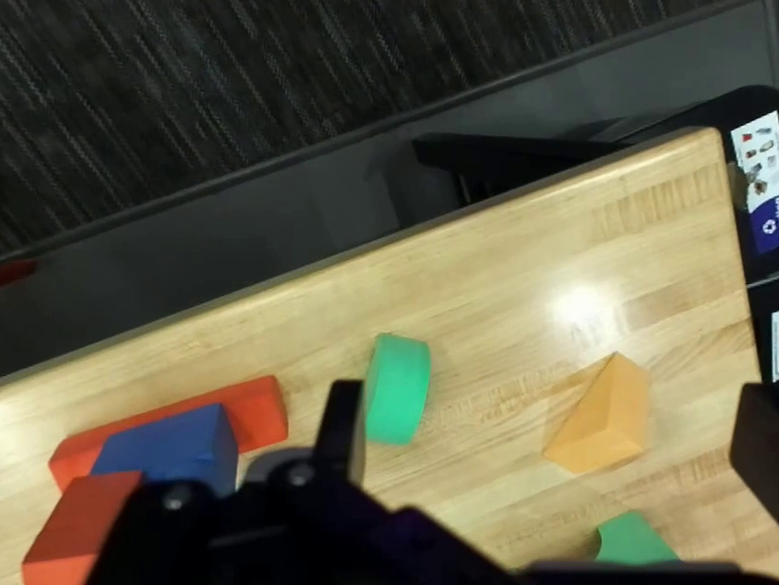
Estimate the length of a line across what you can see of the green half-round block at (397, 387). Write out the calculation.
Real size ≈ 7.7 cm
Edge pixels: (389, 444), (404, 338)
Apparent size = √((404 − 389)² + (444 − 338)²) = 107 px
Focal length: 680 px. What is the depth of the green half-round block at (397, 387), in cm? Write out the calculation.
Depth = focal length × real size / apparent size = 680 × 7.7 / 107 = 48.9 cm
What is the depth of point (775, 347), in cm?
112.8
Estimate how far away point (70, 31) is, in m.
1.256
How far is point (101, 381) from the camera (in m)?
0.462
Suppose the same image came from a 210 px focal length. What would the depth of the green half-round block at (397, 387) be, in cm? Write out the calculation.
Depth = focal length × real size / apparent size = 210 × 7.7 / 107 = 15.1 cm
